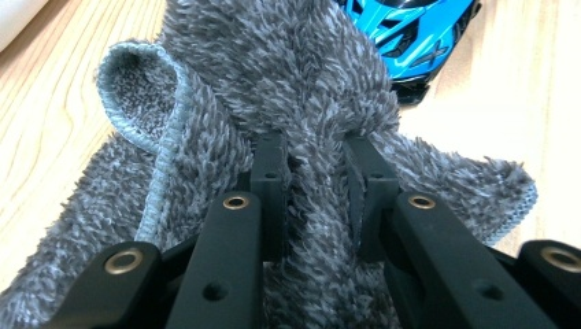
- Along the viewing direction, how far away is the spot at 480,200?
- I'd estimate 9.5 cm.
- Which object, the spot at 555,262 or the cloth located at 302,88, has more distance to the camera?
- That's the cloth located at 302,88.
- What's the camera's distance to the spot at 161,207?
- I'd estimate 9.5 cm.
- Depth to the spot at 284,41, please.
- Estimated at 10.4 cm.
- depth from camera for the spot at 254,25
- It's 10.5 cm away.
